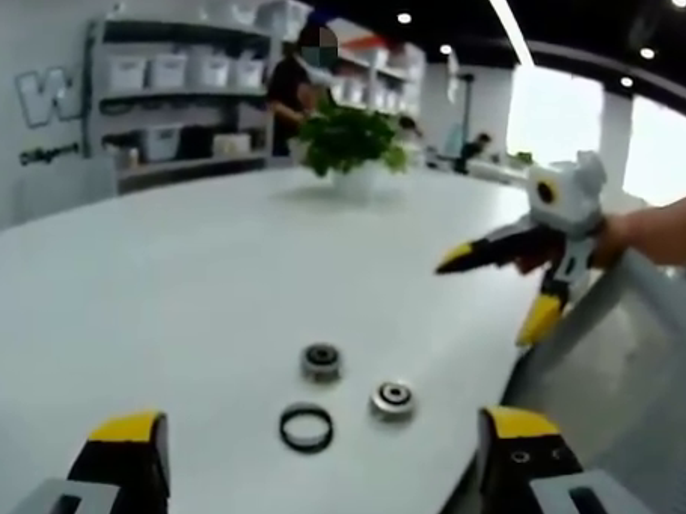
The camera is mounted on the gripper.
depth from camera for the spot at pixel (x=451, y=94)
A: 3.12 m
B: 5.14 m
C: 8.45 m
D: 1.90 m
D
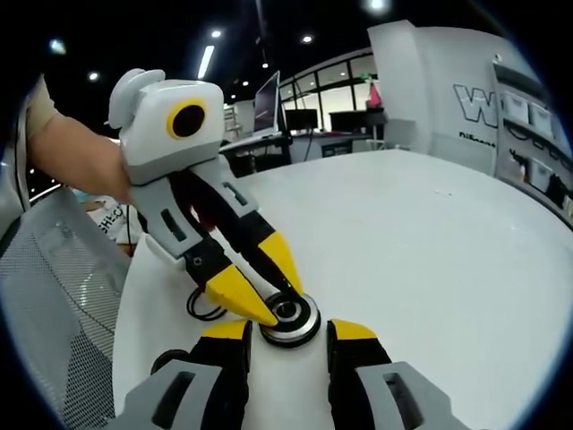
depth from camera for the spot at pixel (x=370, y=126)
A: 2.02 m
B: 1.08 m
A
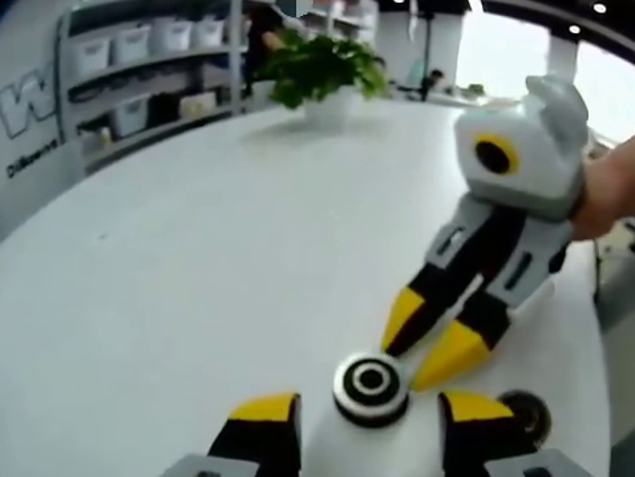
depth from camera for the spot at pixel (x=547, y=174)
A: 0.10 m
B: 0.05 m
A
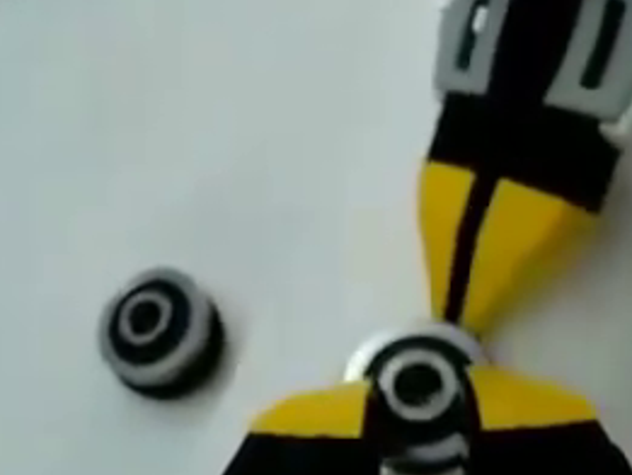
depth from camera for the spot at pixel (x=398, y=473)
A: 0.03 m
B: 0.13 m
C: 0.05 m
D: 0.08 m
B
